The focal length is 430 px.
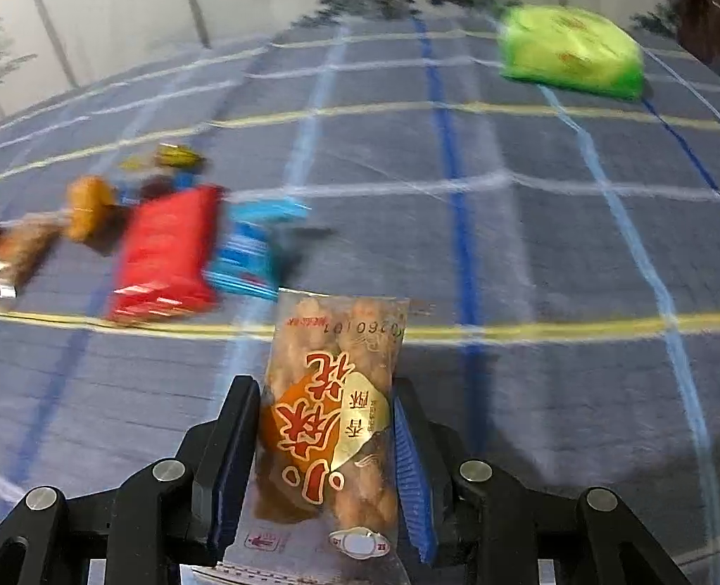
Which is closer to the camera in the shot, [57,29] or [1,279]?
[1,279]

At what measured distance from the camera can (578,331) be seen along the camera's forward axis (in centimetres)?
18.0

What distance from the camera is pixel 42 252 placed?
0.263m

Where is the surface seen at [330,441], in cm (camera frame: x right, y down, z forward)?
(-0.7, 3.8, 10.5)

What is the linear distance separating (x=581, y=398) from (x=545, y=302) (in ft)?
0.168

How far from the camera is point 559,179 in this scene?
0.251m

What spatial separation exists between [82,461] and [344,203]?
203mm

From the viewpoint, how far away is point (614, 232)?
8.52 inches

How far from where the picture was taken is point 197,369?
7.49 inches

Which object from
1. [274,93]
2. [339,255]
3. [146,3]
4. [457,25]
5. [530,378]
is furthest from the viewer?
[146,3]

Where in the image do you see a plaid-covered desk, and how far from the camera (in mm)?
(529, 236), 222 mm

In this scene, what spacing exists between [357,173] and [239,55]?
35.0 centimetres

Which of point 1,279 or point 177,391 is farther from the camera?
point 1,279

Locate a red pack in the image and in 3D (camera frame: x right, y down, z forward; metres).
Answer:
[167,250], at (-0.109, -0.024, 0.229)

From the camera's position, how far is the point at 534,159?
0.267m

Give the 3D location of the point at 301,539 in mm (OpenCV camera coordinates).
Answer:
(-13, 62, 96)

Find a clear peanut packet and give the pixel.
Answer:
[332,433]

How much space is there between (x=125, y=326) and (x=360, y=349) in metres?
0.157

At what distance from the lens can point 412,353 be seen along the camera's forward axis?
185mm

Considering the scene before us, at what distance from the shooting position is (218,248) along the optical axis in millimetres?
242
